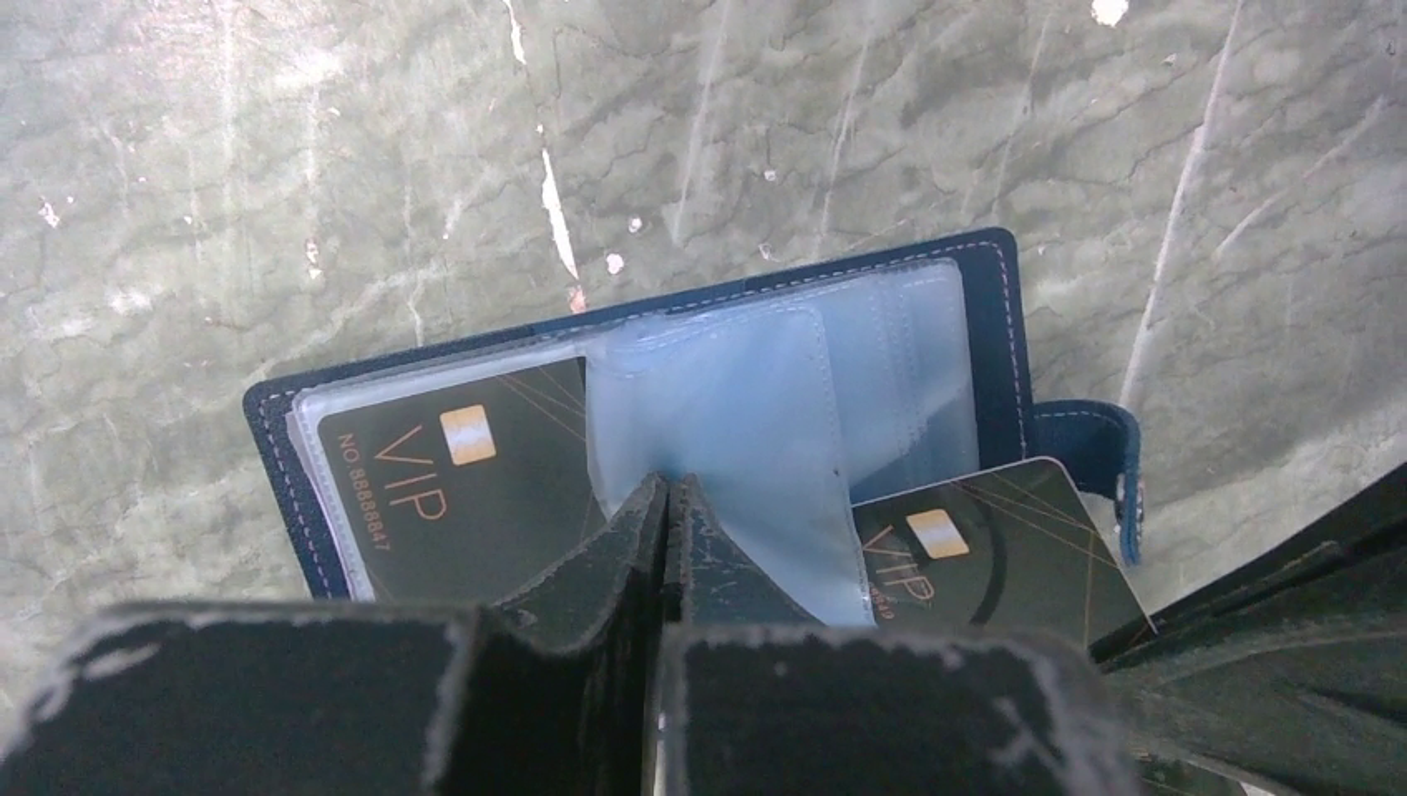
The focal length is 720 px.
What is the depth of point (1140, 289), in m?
0.158
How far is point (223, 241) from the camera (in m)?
0.138
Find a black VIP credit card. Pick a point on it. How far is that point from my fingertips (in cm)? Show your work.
Where the fingertips would meet: pixel (672, 486), depth ≈ 14.9 cm
Black VIP credit card: pixel (457, 460), depth ≈ 14.2 cm
Forward = object depth - fingertip depth = 14.2 - 14.9 = -0.7 cm
Right of the fingertips ≈ -4.2 cm
Down from the fingertips ≈ -0.6 cm
Total distance = sqrt(forward^2 + right^2 + down^2) = sqrt((-0.7)^2 + (-4.2)^2 + (-0.6)^2) = 4.3 cm
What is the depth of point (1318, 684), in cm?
10.5
